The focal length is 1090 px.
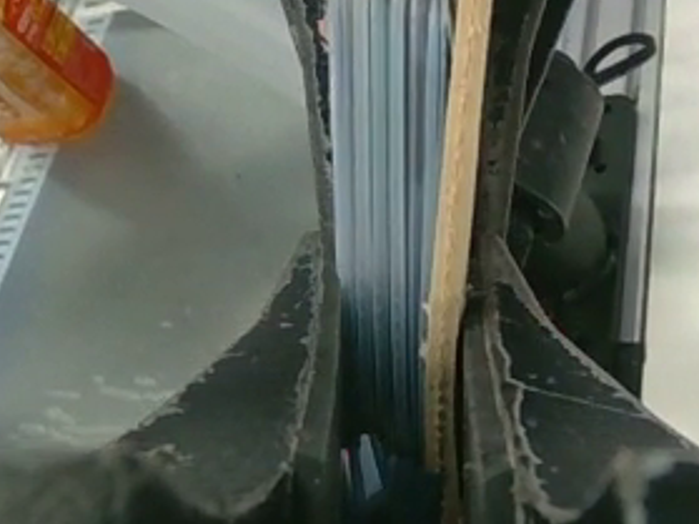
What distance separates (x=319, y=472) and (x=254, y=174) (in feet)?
2.151

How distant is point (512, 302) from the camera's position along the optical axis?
0.115 m

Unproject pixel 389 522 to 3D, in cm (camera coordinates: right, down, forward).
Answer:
(0.5, 2.8, 12.3)

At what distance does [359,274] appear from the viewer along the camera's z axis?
11.8 centimetres

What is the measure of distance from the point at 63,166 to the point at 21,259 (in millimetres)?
78

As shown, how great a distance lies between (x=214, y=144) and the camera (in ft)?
2.474

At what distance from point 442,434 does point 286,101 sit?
0.632m

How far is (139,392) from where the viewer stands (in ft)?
2.225

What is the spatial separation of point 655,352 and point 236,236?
28.7cm

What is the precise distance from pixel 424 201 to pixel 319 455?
42 mm

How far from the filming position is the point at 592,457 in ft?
0.254

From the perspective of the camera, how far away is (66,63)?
30.81 inches

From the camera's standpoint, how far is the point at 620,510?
35 mm

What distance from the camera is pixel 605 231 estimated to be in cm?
56.2

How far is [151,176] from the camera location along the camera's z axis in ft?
2.533

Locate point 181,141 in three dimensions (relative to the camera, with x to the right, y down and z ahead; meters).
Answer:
(-0.118, -0.087, 0.774)

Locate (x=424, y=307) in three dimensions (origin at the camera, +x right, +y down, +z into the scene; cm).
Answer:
(0.8, 0.5, 11.7)
